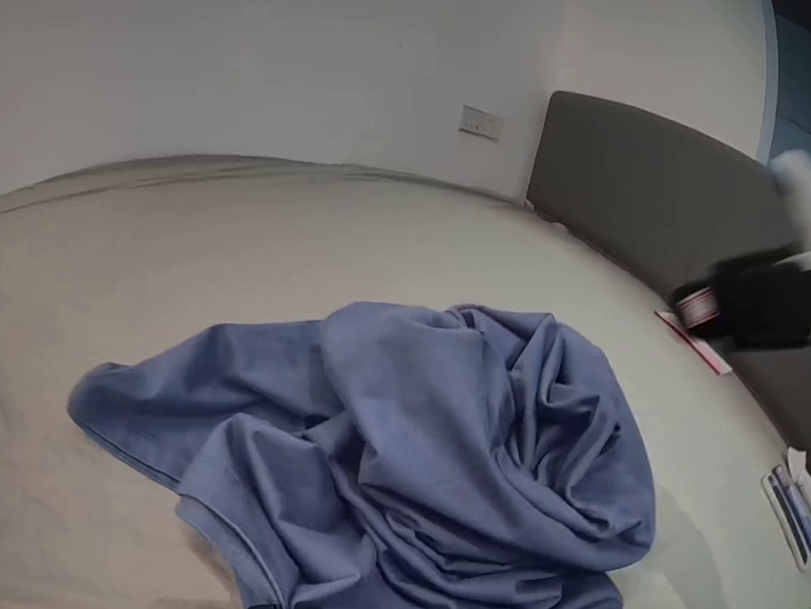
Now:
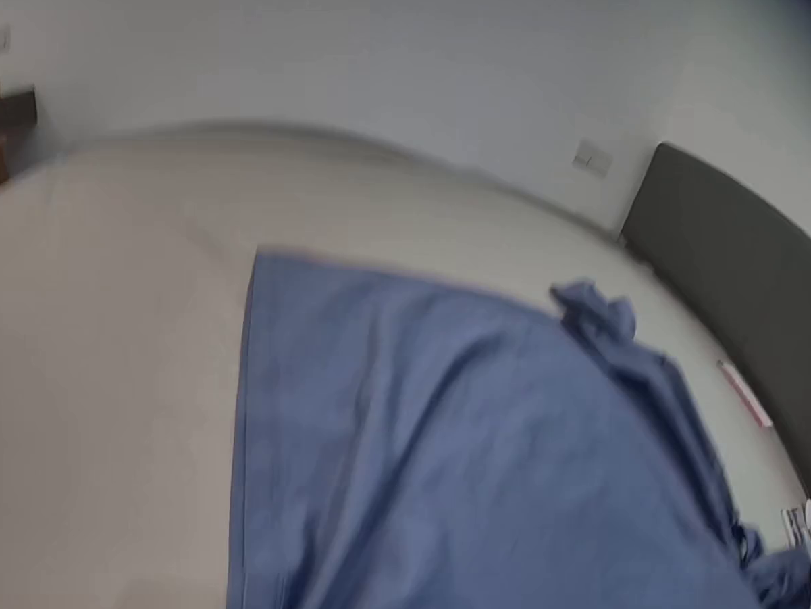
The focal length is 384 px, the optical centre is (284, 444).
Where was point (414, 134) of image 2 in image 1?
[277, 134]
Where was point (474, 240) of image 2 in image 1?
[296, 235]
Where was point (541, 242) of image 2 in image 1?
[404, 220]
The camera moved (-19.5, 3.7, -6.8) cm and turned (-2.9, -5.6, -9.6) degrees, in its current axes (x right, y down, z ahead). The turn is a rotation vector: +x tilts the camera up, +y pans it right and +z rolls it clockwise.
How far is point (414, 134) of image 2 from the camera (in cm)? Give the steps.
Match in image 1: (277, 134)
Lens distortion: too large to triangulate
Estimated depth ~ 93.6 cm
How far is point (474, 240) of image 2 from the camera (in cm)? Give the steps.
Match in image 1: (296, 235)
Lens distortion: too large to triangulate
Estimated depth ~ 51.1 cm
